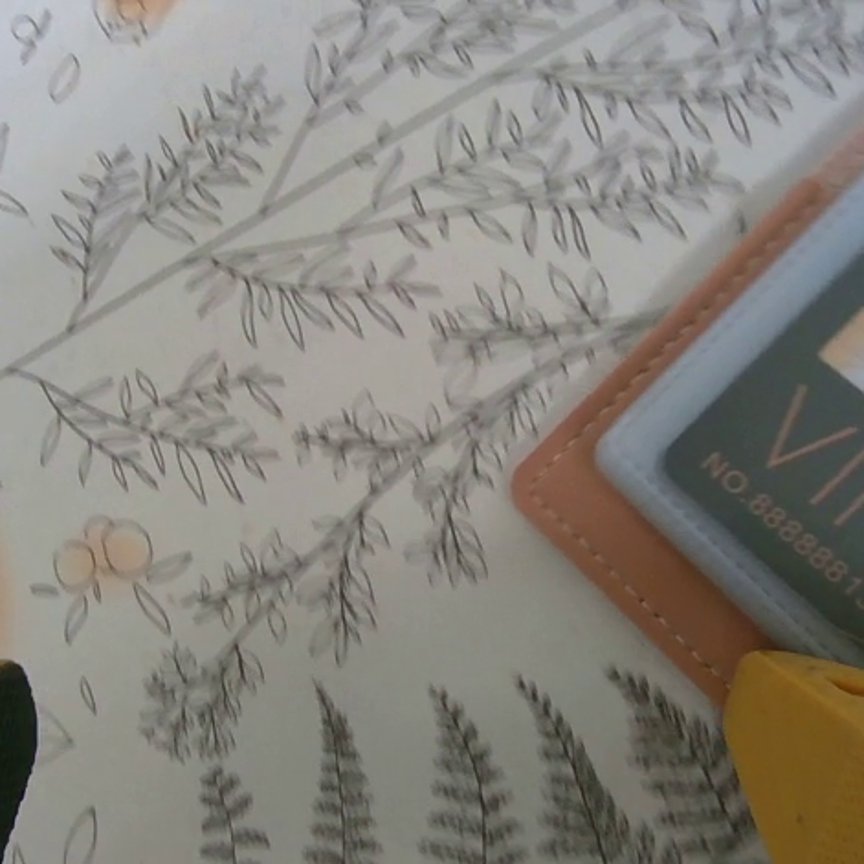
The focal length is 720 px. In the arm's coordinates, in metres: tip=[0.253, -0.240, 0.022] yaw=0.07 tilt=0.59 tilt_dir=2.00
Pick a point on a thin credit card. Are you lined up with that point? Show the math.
Thin credit card: at (820, 459)
Going straight down, the gripper lands at: (402, 666)
Offset right in the picture ≈ 0.055 m
Offset up in the picture ≈ 0.029 m
Picture right, in the arm's axes = (cos(yaw), sin(yaw)) = (cos(0.07), sin(0.07)) = (0.998, 0.070)
Picture up, in the arm's axes = (-sin(yaw), cos(yaw)) = (-0.070, 0.998)
Move = offset right × picture right + offset up × picture up = 0.055 × (0.998, 0.070) + 0.029 × (-0.070, 0.998) = (0.053, 0.033) m
New position = tip + move = (0.253, -0.240) + (0.053, 0.033) = (0.306, -0.207) m
Distance to move = √(0.053² + 0.033²) = 0.062 m
Lined up (within 0.02 m)? 0.062 ≥ 0.02, so no
